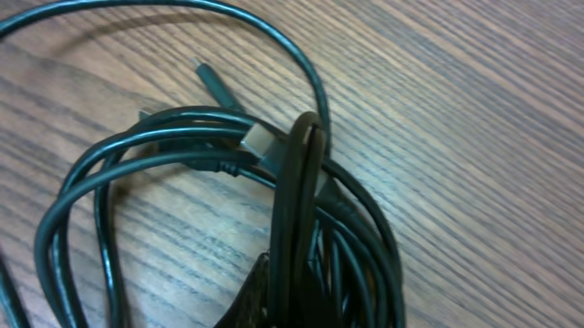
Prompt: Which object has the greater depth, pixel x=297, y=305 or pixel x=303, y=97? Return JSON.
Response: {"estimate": "pixel x=303, y=97"}

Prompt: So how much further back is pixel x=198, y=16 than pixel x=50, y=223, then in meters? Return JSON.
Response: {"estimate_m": 0.030}

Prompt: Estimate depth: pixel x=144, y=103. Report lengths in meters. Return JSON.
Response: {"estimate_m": 0.128}

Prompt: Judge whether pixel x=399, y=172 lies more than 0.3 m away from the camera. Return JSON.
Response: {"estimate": false}

